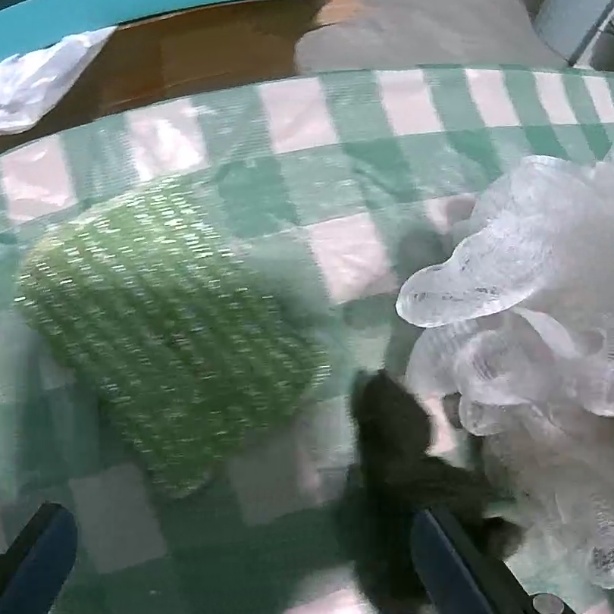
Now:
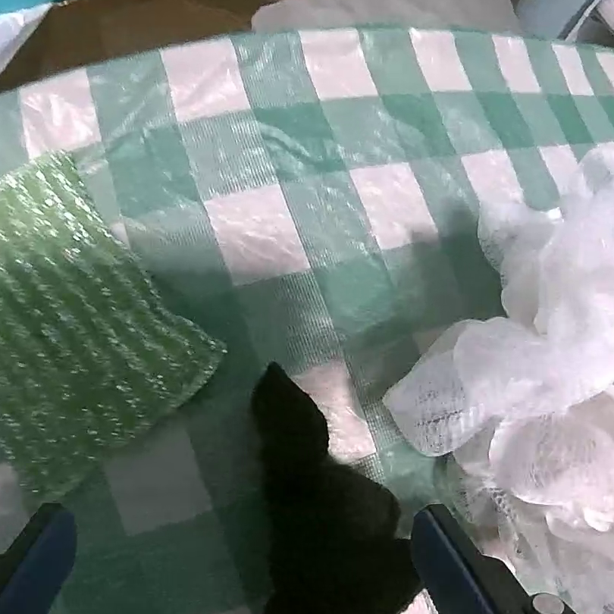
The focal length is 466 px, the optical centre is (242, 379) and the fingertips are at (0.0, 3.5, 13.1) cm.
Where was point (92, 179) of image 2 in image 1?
[205, 202]
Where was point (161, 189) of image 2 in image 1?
[266, 214]
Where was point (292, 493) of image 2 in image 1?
[396, 486]
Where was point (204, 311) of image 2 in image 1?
[314, 324]
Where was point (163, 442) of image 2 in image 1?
[281, 441]
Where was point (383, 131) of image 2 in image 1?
[450, 164]
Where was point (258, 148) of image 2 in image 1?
[349, 179]
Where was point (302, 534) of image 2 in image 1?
[404, 520]
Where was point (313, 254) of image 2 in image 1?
[399, 276]
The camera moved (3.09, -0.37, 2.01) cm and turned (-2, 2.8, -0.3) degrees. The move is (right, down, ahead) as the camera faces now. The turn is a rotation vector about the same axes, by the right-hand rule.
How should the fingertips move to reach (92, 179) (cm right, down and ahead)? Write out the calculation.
Match in image 1: (205, 202)
Lens distortion: too large to triangulate
Estimated depth ≈ 14.9 cm
Right of the camera ≈ -5.3 cm
Down from the camera ≈ -7.1 cm
From the fingertips = (right, down, depth) − fingertips = (-5.3, -7.1, 14.9) − (0.0, 3.5, 13.1) = (-5.3, -10.6, 1.8) cm
Between the fingers? no
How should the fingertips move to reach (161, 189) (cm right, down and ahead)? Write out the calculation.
Match in image 1: (266, 214)
Lens distortion: too large to triangulate
Estimated depth ≈ 15.4 cm
Right of the camera ≈ -2.9 cm
Down from the camera ≈ -6.8 cm
From the fingertips = (right, down, depth) − fingertips = (-2.9, -6.8, 15.4) − (0.0, 3.5, 13.1) = (-2.9, -10.3, 2.3) cm
Between the fingers? no
